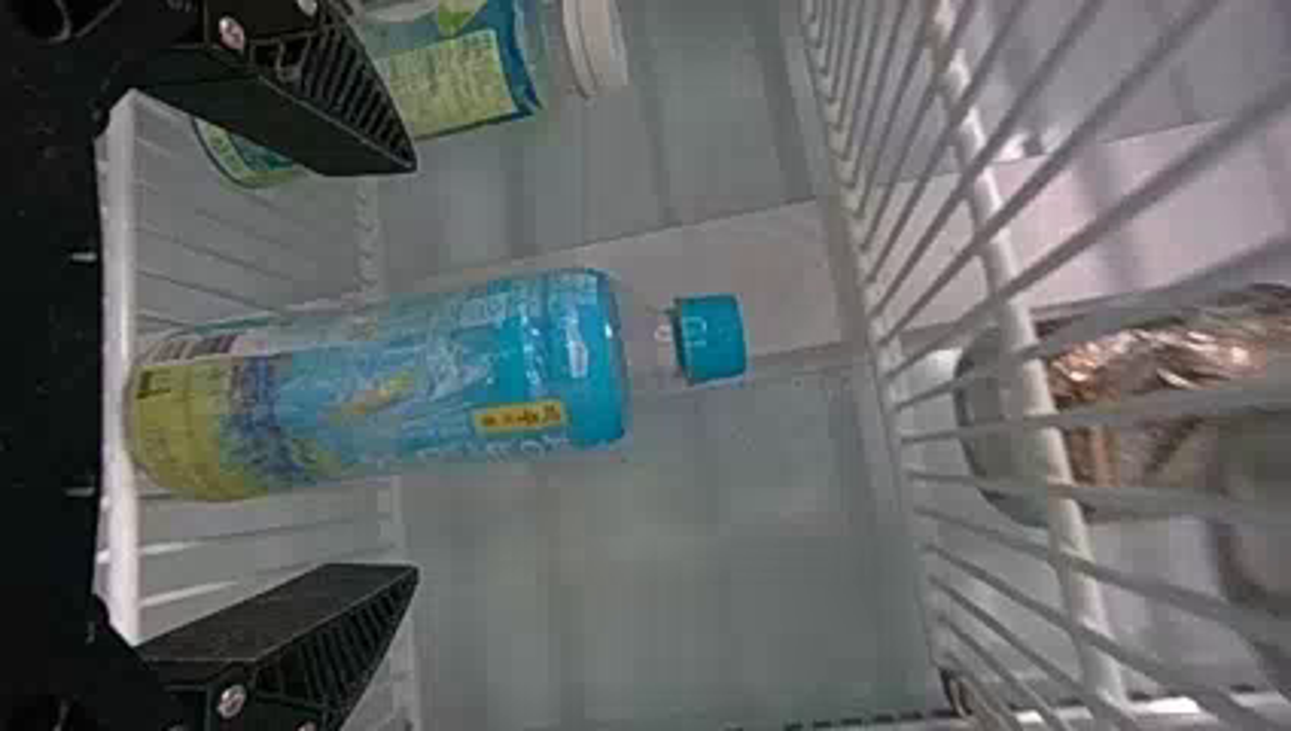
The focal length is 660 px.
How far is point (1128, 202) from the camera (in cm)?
11.2
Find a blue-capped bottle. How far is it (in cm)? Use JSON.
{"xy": [485, 373], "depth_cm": 20.8}
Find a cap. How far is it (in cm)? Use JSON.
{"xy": [704, 318], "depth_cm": 22.1}
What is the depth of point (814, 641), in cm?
35.5
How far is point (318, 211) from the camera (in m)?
0.41
